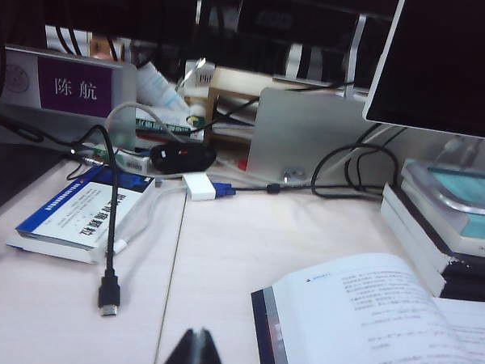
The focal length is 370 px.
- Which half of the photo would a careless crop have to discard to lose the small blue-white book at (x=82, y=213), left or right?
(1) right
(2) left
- (2)
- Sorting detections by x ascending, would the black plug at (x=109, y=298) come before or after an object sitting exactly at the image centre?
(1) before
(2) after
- (1)
